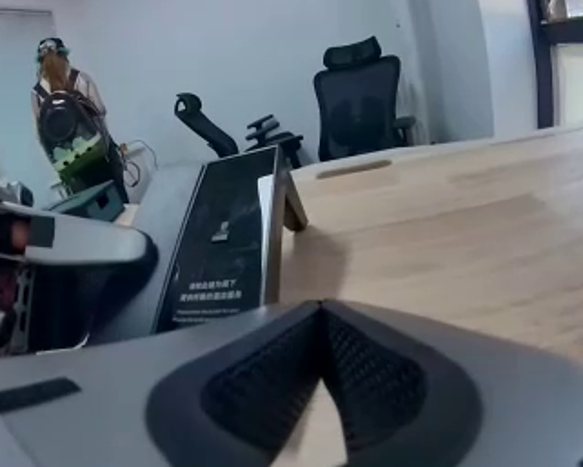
The estimated distance from the spot at [416, 248] to the phone at [215, 231] is 15.4 cm.
The phone at [215, 231] is at a depth of 18.3 cm.
The photo places the spot at [482, 155] at a depth of 30.3 cm.
In the depth comparison of the spot at [144, 155] and the spot at [503, 306], the closer one is the spot at [503, 306].
The spot at [416, 248] appears at a camera distance of 21.2 cm.
